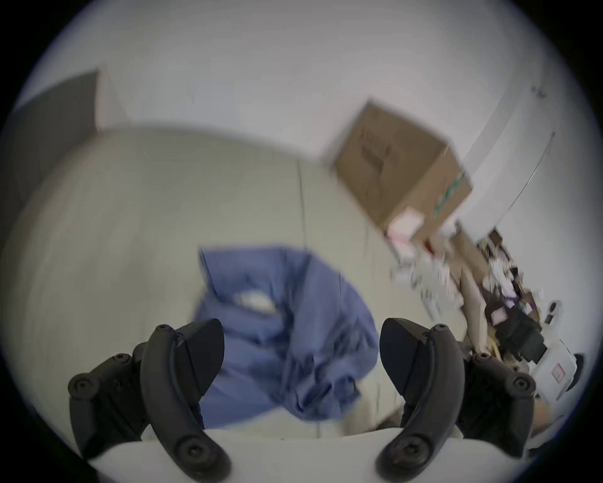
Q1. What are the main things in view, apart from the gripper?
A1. blue cloth, cardboard box, pale surface, assorted clutter

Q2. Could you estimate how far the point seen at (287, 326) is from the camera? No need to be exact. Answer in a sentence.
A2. The camera sees the point seen at (287, 326) at a depth of 31 centimeters.

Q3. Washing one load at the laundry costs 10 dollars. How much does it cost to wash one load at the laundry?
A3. 10 dollars

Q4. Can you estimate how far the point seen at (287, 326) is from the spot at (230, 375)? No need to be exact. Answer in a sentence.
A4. A straight line from the spot at (230, 375) to the point seen at (287, 326) would be 14 centimeters long.

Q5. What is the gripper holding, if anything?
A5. nothing

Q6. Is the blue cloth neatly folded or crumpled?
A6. crumpled

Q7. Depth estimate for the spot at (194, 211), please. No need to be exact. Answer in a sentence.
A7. The estimated depth of the spot at (194, 211) from the camera is 40 centimeters.

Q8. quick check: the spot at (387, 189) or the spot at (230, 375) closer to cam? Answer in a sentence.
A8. Depth-wise, of the spot at (387, 189) and the spot at (230, 375), the nearer is the spot at (230, 375).

